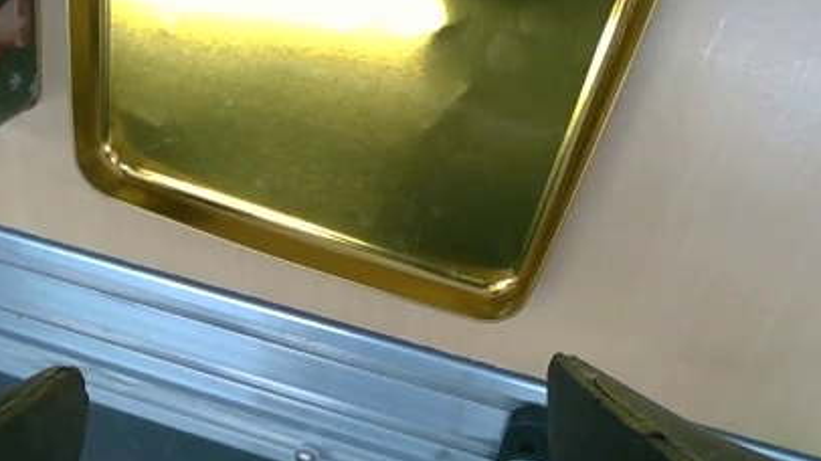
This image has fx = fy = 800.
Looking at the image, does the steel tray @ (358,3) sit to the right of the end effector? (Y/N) Y
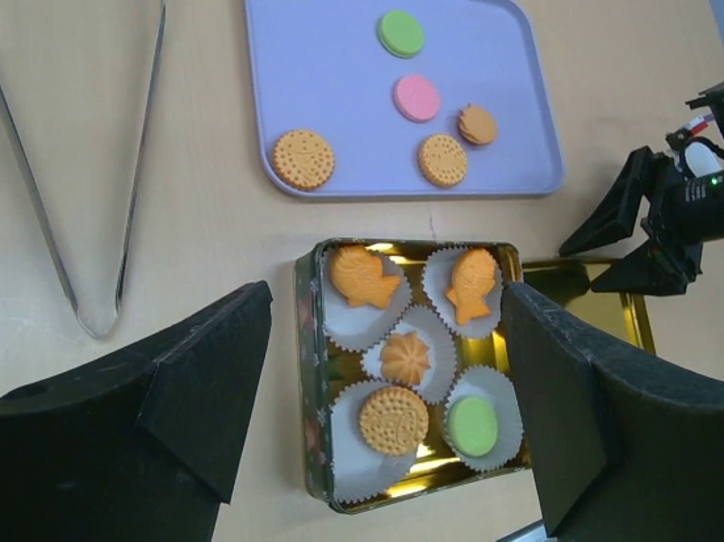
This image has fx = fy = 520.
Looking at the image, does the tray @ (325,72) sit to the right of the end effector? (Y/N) N
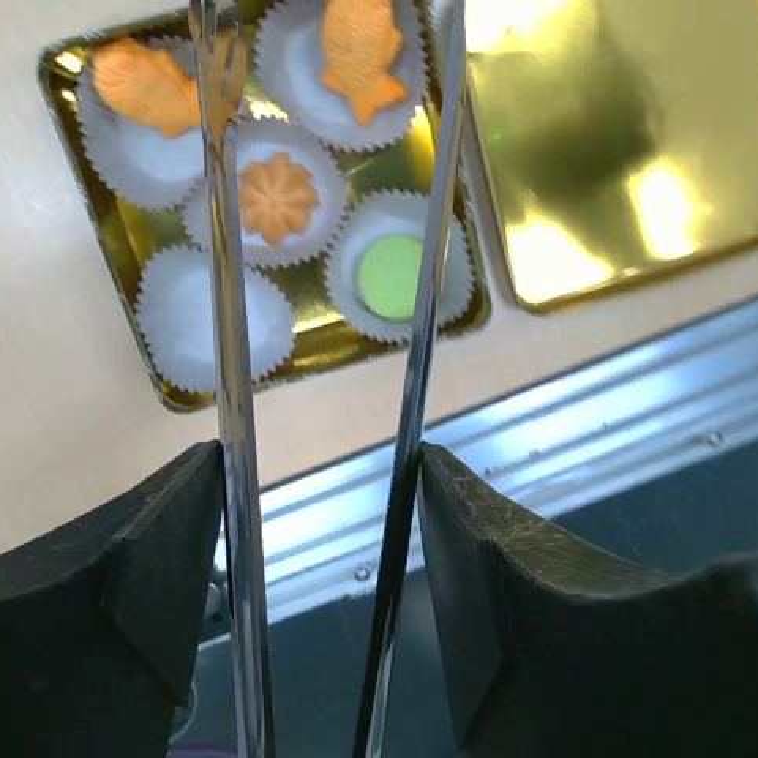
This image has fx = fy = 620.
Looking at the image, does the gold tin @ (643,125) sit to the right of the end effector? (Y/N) Y
